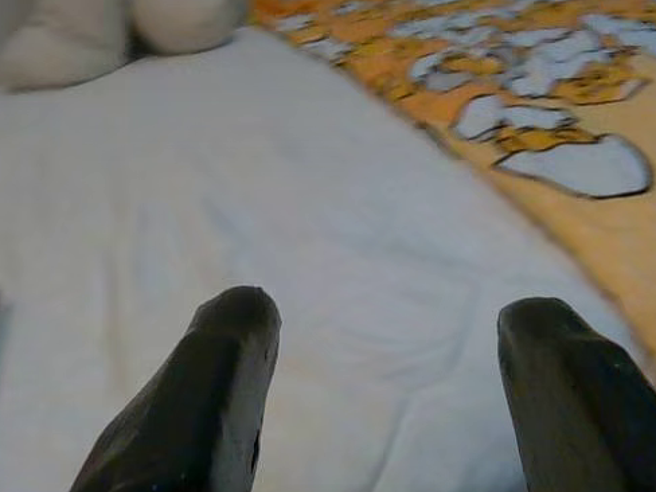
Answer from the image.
depth from camera for the white quilted mattress cover seen at <315, 282>
I need it in inches.
16.8 inches.
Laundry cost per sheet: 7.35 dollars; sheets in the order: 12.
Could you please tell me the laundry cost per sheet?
The laundry cost per sheet is 7.35 dollars.
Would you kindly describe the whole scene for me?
A plain white cloth covers most of the view. A patterned orange fabric with pale, dark-outlined shapes lies at the upper right, and a rounded, cream-coloured soft-looking object sits at the upper left.
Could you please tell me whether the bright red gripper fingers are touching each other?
They're black, not red, and they're apart.
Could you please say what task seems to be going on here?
Unclear; nothing is being held.
Find the depth of pixel <11, 139>. I need it in inches.
33.6 inches.
